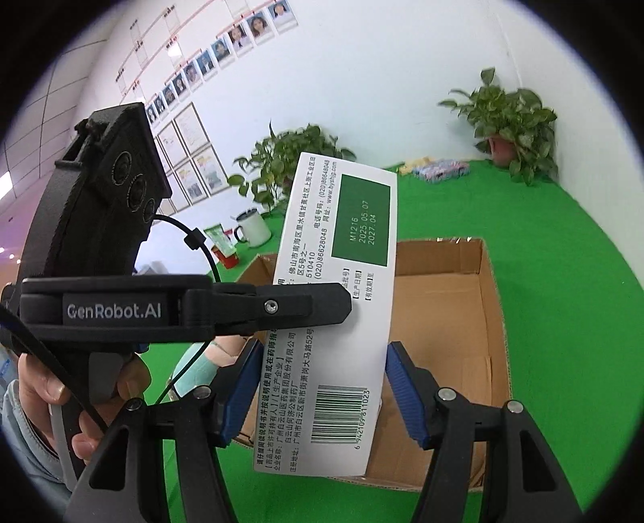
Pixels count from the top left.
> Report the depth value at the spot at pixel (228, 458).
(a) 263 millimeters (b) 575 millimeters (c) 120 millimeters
a
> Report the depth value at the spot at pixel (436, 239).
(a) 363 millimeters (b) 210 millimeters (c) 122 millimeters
a
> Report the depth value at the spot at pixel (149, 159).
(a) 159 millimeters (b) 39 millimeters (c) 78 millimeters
c
